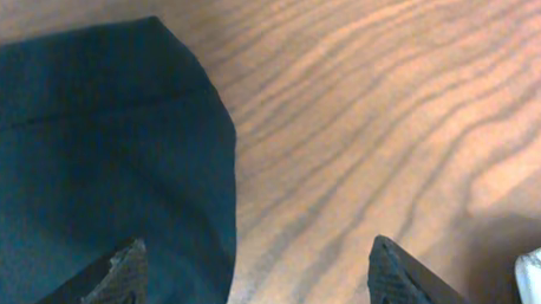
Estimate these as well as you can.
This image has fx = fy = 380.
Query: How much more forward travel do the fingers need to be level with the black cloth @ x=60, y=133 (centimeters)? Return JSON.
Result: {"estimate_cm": 6.3}
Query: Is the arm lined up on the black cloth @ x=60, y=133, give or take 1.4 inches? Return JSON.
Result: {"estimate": false}
